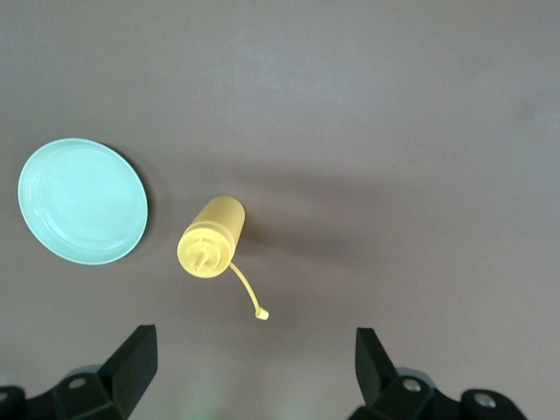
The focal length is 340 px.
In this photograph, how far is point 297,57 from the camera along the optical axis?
48.0cm

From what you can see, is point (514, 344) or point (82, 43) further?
point (514, 344)

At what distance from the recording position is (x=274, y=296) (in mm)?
579

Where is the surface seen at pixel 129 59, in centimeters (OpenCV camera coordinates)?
(-22.1, -21.9, 48.5)

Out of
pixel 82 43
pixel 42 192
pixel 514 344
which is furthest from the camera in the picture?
pixel 514 344

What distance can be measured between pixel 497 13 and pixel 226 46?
0.38m

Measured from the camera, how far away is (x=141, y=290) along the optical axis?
58.2 cm

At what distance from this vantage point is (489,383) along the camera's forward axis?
619 mm

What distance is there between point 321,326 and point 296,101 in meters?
0.38

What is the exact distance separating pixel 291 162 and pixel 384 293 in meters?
0.27

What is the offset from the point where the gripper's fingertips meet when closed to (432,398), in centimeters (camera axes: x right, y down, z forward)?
(5.6, -0.4, -6.4)

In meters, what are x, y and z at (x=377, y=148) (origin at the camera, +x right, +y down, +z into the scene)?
(0.144, -0.095, 0.510)

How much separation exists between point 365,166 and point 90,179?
42.6cm

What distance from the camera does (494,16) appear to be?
46.0 centimetres

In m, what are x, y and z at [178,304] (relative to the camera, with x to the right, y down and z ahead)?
(-0.181, 0.161, 0.587)

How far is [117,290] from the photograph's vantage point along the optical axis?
1.912 feet

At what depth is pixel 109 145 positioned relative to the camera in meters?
0.52

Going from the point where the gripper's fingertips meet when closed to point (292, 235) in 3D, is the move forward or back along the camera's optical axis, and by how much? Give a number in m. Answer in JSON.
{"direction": "forward", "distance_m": 0.386}

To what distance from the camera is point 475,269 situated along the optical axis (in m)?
0.56

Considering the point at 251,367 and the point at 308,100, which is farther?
the point at 251,367

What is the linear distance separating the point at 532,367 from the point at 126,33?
87.0cm

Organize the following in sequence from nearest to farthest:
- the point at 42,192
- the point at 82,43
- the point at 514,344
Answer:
the point at 82,43, the point at 42,192, the point at 514,344

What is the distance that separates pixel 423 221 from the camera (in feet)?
1.77

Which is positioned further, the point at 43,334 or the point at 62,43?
the point at 43,334

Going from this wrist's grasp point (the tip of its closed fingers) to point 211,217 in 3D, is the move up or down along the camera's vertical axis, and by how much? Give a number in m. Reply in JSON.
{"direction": "up", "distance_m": 0.052}

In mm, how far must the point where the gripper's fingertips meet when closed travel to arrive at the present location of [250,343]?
478

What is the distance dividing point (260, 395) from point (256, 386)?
0.02 metres
